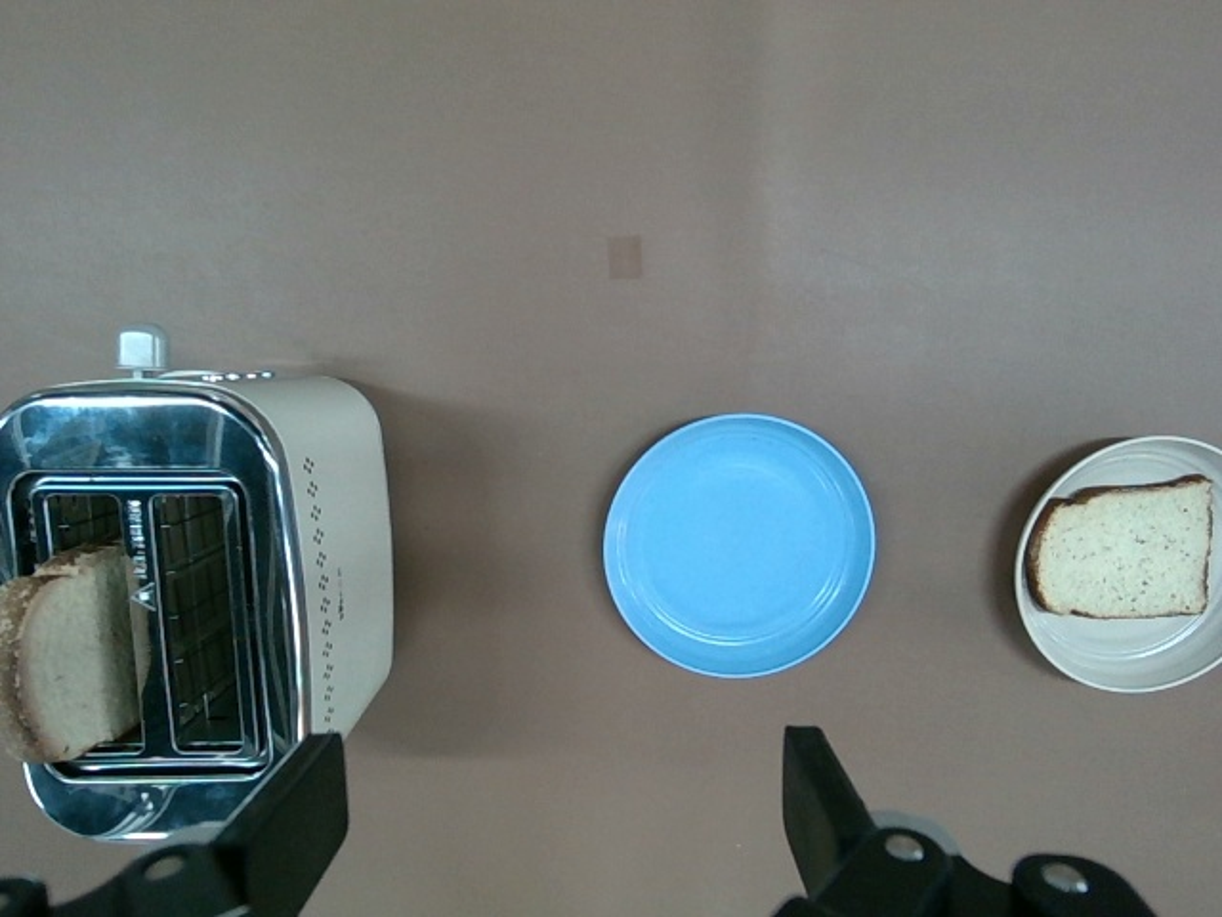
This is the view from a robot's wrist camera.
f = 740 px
Q1. Which way would a fan aimed from the toaster located at column 235, row 482 at the bread slice located at column 1114, row 553 push the air, right or left as seen by the camera?
A1. right

Q2. The toaster located at column 235, row 482 would vanish from the frame earliest under a pan in which direction, left or right?
A2. right

Q3. Which side of the bread slice located at column 1114, row 553 would you tap to send it away from the middle of the picture, right or left?
A3. left

